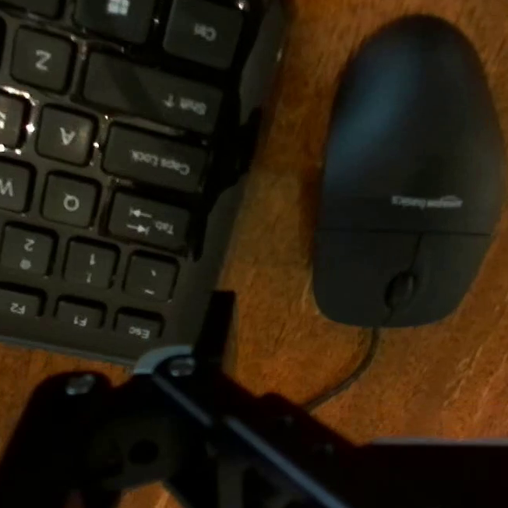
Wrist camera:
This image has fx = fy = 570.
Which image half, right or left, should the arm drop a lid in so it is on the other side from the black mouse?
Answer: left
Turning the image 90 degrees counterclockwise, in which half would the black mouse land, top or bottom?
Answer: top
